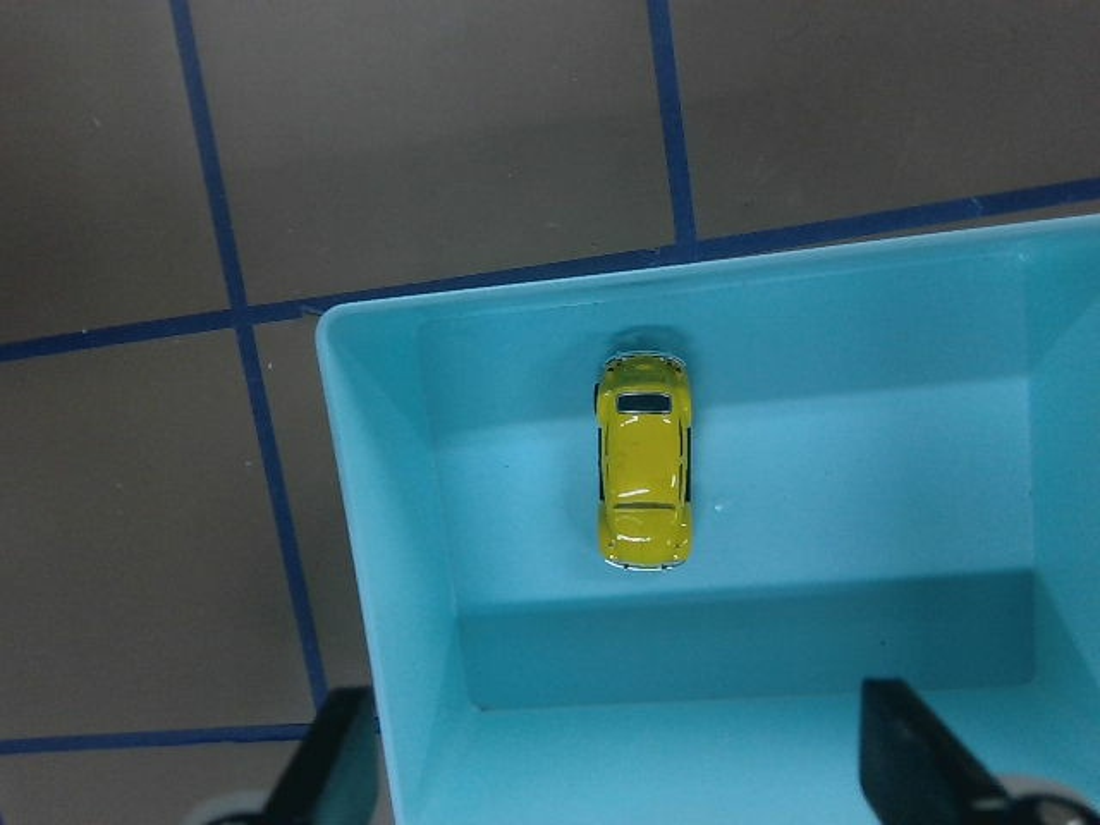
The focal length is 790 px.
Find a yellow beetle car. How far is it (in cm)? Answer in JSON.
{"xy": [645, 461], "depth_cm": 37.8}
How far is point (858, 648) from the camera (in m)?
0.41
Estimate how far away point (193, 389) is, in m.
0.44
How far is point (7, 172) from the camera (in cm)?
43.6
